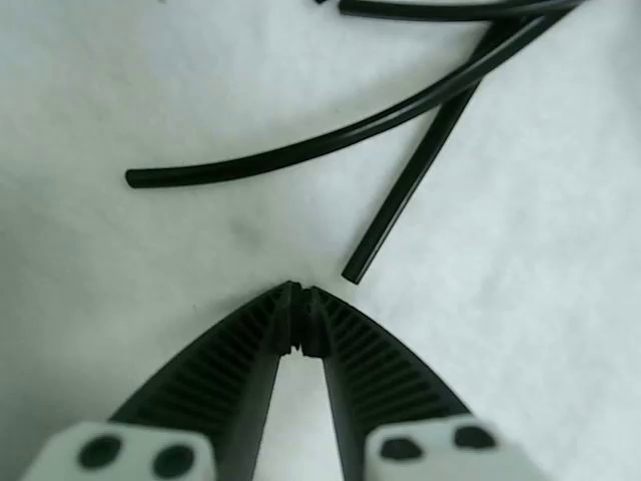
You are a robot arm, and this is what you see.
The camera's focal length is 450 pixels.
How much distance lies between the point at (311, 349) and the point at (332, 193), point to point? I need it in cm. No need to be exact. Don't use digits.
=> Five centimetres
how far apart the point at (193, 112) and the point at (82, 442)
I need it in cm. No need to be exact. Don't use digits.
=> Nine centimetres
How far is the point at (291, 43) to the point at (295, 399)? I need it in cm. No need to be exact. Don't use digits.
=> Eleven centimetres
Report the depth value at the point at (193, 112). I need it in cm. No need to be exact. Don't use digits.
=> Thirteen centimetres
